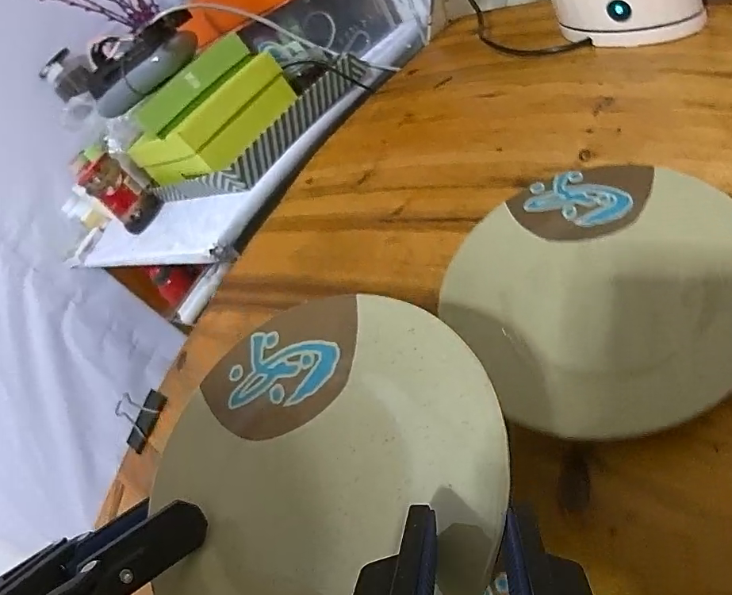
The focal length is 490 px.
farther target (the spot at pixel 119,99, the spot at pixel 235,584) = spot at pixel 119,99
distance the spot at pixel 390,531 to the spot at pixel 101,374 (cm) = 113
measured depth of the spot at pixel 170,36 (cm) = 51
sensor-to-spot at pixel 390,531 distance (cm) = 13
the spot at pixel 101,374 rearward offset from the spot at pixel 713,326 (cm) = 90
